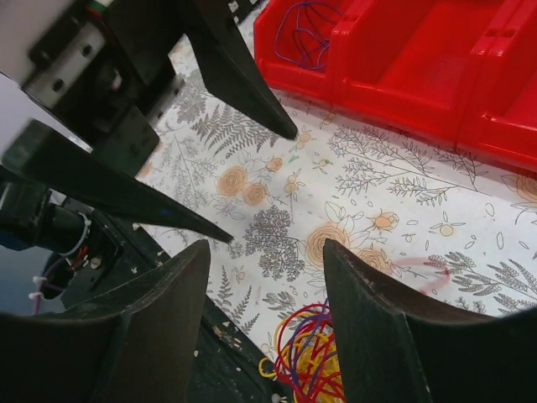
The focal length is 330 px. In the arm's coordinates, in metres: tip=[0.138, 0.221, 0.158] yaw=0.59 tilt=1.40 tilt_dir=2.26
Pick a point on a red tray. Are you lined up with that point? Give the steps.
Red tray: pixel (442, 70)
Going straight down, the gripper lands at: (358, 306)
Offset right in the image ≈ 0.109 m
Offset up in the image ≈ 0.205 m
Image right, in the arm's axes = (cos(yaw), sin(yaw)) = (cos(0.59), sin(0.59)) = (0.831, 0.556)
Image up, in the arm's axes = (-sin(yaw), cos(yaw)) = (-0.556, 0.831)
Move = offset right · image right + offset up · image up = 0.109 · (0.831, 0.556) + 0.205 · (-0.556, 0.831) = (-0.023, 0.231) m
Goal = tip + move = (0.138, 0.221) + (-0.023, 0.231) = (0.115, 0.452) m
Length of the move = √((-0.023)² + 0.231²) = 0.232 m
Lined up (within 0.02 m)? 0.232 ≥ 0.02, so no
